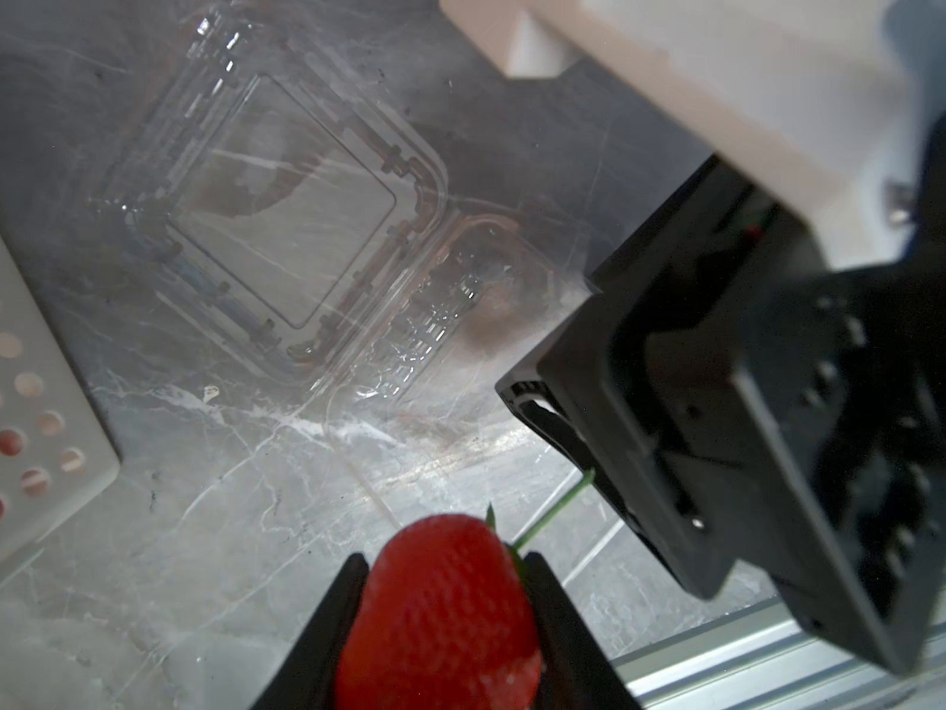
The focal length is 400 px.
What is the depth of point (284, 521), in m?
0.181
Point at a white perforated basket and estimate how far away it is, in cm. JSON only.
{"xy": [4, 457], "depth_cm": 12.4}
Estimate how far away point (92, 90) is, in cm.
14.5
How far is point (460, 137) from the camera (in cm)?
15.9
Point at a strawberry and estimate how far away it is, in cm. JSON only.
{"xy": [441, 646], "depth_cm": 6.6}
